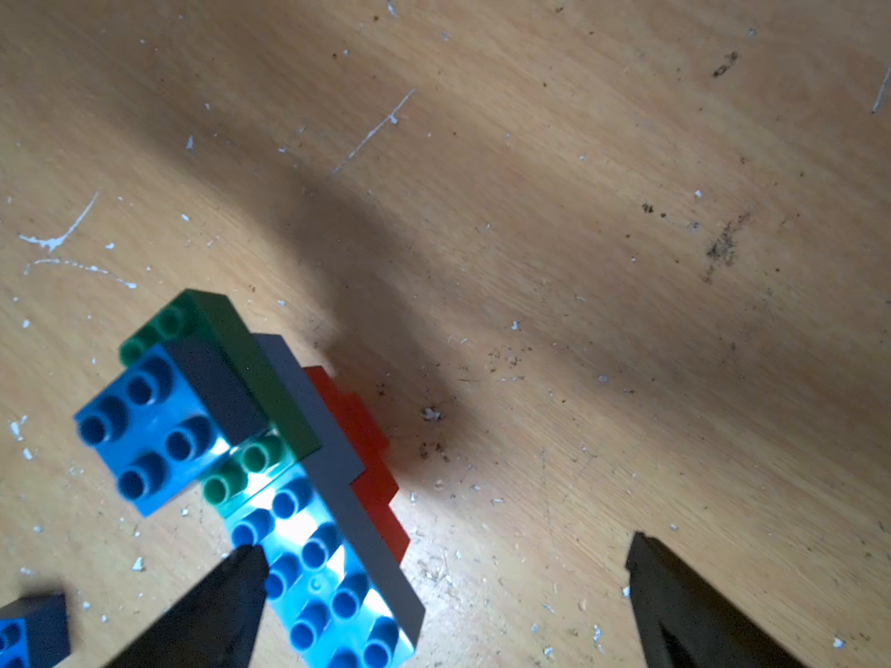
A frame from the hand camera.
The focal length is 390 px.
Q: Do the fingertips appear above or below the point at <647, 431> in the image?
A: The fingertips appear below the point at <647, 431> in the image.
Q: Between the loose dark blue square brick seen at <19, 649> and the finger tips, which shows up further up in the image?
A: The finger tips are further up in the image.
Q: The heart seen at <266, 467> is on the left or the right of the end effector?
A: The answer is left.
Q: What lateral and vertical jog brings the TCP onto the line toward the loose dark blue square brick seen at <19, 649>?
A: About 212 mm to the left and 130 mm down.
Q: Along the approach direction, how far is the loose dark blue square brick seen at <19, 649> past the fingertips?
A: Roughly 46 mm.
